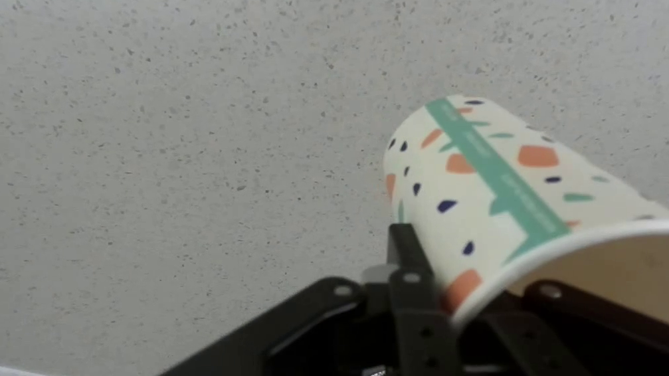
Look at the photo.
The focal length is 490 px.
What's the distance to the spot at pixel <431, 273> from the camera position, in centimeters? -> 13.3
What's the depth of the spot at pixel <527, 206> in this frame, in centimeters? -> 12.2
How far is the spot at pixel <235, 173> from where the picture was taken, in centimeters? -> 37.8
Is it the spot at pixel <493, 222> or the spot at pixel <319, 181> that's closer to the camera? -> spot at pixel <493, 222>
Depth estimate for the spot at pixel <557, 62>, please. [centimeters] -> 34.8
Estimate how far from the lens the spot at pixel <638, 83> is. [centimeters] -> 36.5
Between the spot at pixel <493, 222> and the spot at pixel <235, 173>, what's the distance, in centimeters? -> 28.1
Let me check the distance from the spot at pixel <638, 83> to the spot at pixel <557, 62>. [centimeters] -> 7.0
